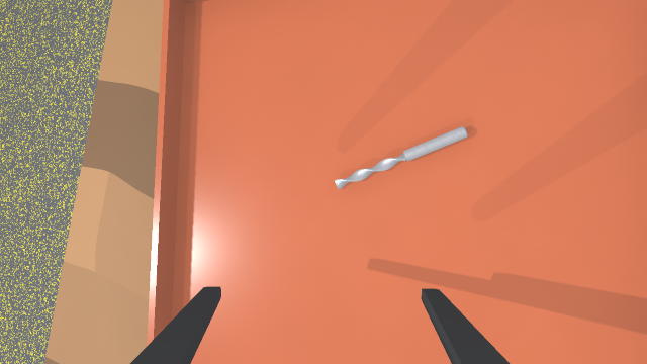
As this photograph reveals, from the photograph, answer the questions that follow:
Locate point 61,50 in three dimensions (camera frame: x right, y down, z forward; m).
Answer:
(-0.826, -0.412, 1.277)

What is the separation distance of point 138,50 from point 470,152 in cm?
18.1

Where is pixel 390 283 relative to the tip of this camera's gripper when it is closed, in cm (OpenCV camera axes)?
(2.8, 0.4, 2.9)

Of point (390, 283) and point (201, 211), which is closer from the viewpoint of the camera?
point (390, 283)

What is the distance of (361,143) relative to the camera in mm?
176

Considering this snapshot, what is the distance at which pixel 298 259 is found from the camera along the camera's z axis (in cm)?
18.1

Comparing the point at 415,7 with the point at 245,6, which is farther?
the point at 245,6

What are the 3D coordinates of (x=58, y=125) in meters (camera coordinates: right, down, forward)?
(-0.822, -0.177, 1.258)

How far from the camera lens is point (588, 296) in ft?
0.477

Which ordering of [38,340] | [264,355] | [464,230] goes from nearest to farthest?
1. [464,230]
2. [264,355]
3. [38,340]

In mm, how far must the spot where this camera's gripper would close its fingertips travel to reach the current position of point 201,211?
87

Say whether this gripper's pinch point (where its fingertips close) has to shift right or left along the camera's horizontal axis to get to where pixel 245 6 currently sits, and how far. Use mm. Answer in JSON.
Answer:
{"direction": "left", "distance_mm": 37}

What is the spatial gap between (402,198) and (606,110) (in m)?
0.081

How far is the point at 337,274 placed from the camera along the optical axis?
6.88 inches

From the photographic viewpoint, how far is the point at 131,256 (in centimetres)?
21.3

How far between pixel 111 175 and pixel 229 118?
7.9cm

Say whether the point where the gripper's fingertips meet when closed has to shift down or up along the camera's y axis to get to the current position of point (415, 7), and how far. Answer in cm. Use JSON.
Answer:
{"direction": "up", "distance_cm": 11.2}

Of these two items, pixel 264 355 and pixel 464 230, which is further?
pixel 264 355

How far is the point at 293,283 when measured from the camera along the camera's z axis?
0.181 metres

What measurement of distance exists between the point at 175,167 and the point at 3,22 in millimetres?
1632

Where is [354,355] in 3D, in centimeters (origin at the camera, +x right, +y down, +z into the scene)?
(1.3, 7.3, 17.0)

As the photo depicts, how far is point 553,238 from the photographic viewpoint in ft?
0.493

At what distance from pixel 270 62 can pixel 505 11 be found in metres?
0.103

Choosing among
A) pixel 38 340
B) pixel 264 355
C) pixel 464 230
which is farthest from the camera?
pixel 38 340

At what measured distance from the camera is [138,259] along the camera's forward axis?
212 millimetres

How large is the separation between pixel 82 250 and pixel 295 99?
146mm

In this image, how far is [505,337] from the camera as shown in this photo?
0.501 ft
